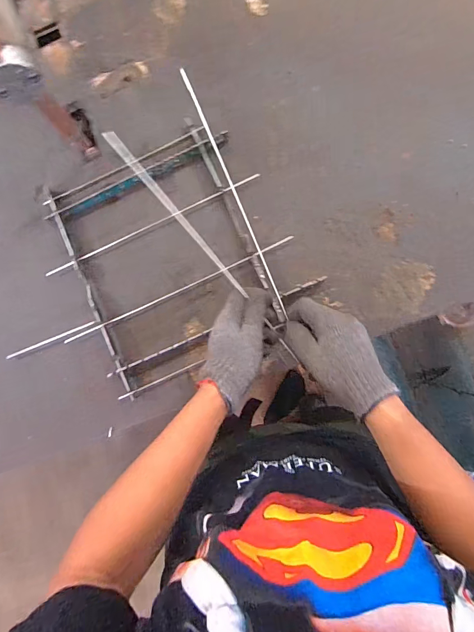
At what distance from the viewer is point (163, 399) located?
581 mm

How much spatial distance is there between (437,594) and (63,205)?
2.138ft

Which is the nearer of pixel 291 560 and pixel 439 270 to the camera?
pixel 291 560

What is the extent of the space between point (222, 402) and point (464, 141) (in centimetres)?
53.0

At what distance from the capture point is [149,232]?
588 mm

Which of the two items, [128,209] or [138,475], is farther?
[128,209]

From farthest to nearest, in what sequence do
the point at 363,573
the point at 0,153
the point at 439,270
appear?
the point at 0,153, the point at 439,270, the point at 363,573

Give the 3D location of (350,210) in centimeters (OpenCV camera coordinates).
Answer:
(17.8, -16.5, 57.5)

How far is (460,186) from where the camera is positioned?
1.825ft

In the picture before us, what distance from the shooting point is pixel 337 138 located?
0.59 m

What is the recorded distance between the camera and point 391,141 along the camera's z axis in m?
0.58

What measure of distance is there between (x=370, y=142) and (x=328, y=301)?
263 millimetres

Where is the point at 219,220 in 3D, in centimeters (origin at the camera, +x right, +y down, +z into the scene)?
(-2.8, -15.2, 58.1)

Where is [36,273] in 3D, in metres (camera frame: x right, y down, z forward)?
(-0.326, -0.069, 0.597)

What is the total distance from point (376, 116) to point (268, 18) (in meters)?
0.24

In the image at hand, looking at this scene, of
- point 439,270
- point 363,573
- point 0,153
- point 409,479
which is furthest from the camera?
point 0,153

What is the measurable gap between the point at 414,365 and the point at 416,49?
88.8cm

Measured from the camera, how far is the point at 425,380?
117.0 centimetres

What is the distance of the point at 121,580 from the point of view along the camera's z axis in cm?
35.8

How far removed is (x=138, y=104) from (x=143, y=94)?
0.02 m

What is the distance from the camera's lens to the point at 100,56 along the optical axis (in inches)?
24.57

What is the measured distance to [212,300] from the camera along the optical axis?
0.58 metres

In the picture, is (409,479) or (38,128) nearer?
(409,479)
